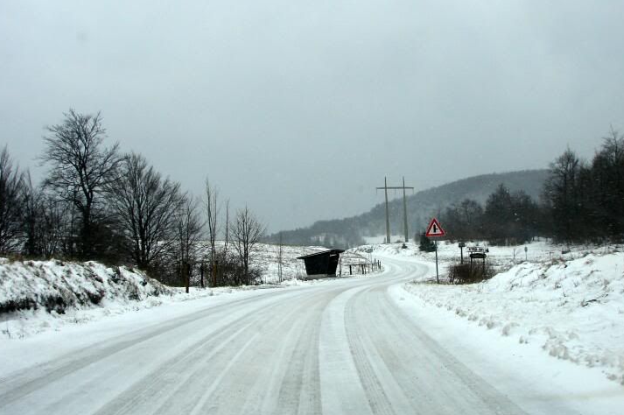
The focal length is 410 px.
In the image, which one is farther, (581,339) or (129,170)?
(129,170)

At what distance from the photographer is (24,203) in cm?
3706

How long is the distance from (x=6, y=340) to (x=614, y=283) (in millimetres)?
11341

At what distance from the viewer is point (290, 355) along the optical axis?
6.70 metres

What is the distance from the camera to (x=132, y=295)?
14.2m

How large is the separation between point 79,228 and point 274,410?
32848 mm

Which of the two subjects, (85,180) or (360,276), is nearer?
(85,180)

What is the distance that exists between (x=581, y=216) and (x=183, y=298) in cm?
6006

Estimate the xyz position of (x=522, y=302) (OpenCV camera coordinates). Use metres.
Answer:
(5.06, 2.29, 9.88)

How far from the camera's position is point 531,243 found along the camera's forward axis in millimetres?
75273

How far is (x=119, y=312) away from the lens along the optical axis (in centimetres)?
1227

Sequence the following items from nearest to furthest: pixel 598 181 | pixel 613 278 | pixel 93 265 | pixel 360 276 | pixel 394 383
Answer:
1. pixel 394 383
2. pixel 613 278
3. pixel 93 265
4. pixel 360 276
5. pixel 598 181

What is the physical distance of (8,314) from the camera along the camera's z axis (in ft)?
29.5

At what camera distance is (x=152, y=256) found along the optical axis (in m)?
34.7

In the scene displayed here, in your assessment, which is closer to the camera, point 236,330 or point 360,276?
point 236,330

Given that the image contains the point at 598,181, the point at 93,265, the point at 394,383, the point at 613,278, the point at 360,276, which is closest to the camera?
the point at 394,383

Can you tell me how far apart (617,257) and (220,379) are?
8833 mm

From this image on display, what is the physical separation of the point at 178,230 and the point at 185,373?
108 ft

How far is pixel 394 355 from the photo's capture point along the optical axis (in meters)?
6.59

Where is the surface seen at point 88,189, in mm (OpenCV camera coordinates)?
(-17227, -1393, 32421)

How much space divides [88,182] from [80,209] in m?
2.16

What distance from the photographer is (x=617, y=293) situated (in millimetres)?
7116

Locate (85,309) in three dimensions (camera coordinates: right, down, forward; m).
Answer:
(-6.16, 2.77, 11.47)
